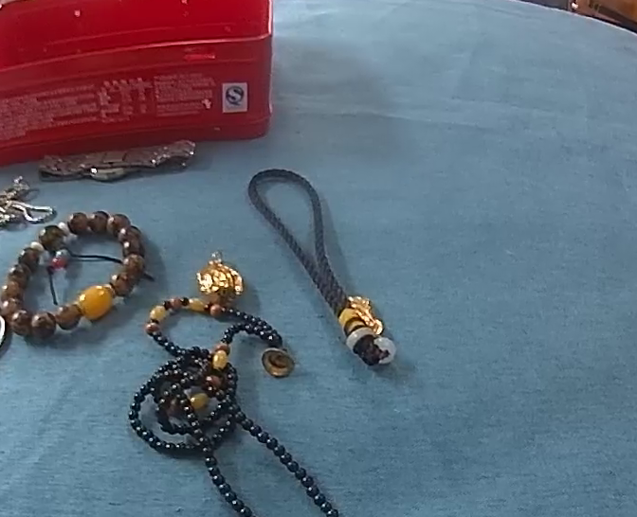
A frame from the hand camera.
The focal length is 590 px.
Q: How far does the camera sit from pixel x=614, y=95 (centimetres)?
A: That's 53.0 centimetres.
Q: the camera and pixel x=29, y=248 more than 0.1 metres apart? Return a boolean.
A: true
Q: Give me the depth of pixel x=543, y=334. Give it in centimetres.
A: Looks like 25.1 centimetres.
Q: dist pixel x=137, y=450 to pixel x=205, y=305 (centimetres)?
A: Best guess: 7.5 centimetres.
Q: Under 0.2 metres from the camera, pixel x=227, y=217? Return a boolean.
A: false
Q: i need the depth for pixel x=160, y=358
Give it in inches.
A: Roughly 8.9 inches.
